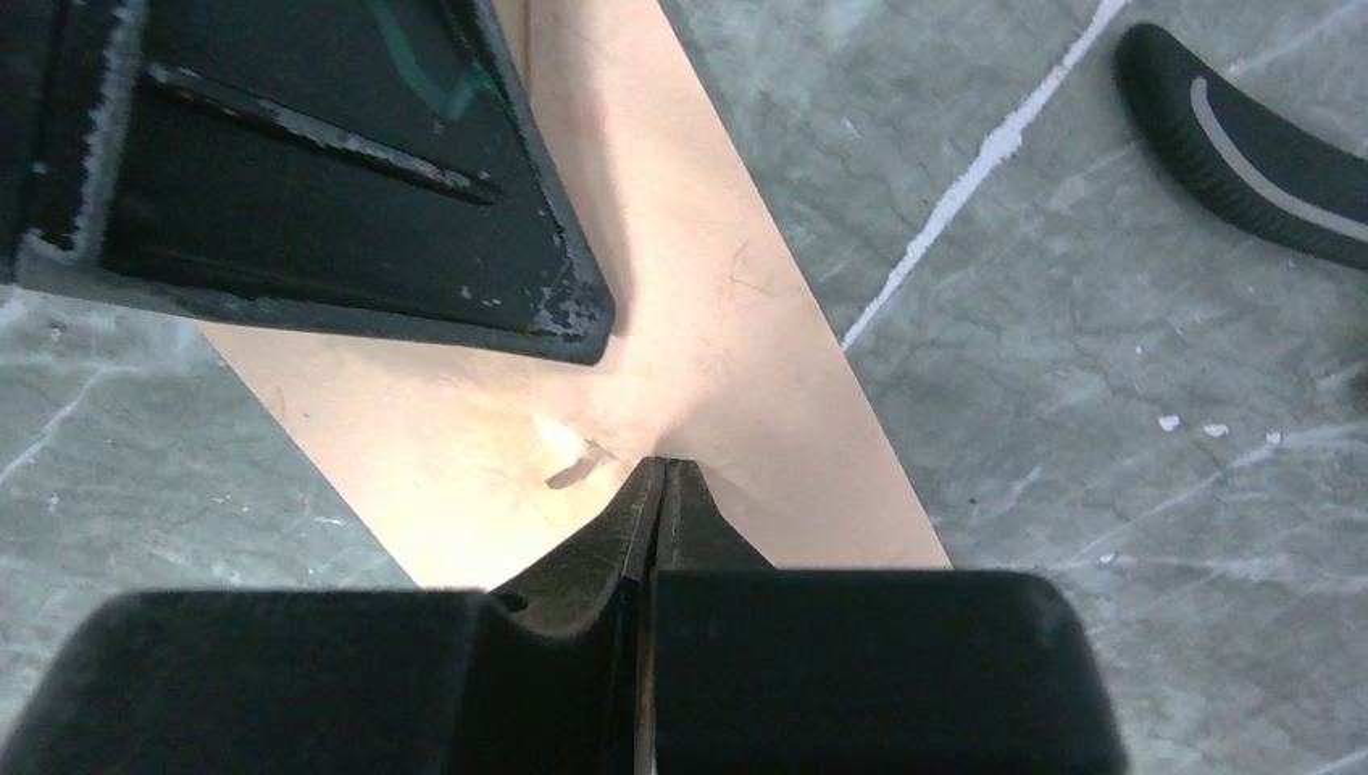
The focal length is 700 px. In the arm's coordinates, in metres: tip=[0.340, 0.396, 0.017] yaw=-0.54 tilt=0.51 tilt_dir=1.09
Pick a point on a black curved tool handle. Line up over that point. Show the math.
Black curved tool handle: at (1265, 176)
Spot straight below the gripper: (671, 461)
Gap right in the picture ~ 0.105 m
Gap up in the picture ~ 0.060 m
Picture right, in the arm's axes = (cos(yaw), sin(yaw)) = (cos(-0.54), sin(-0.54)) = (0.858, -0.514)
Picture up, in the arm's axes = (-sin(yaw), cos(yaw)) = (0.514, 0.858)
Move = gap right * picture right + gap up * picture up = 0.105 * (0.858, -0.514) + 0.060 * (0.514, 0.858) = (0.121, -0.002) m
Goal = tip + move = (0.340, 0.396) + (0.121, -0.002) = (0.461, 0.394) m
Length of the move = sqrt(0.121**2 + (-0.002)**2) = 0.121 m
Lined up before the move (within 0.02 m)? 0.121 >= 0.02, so no
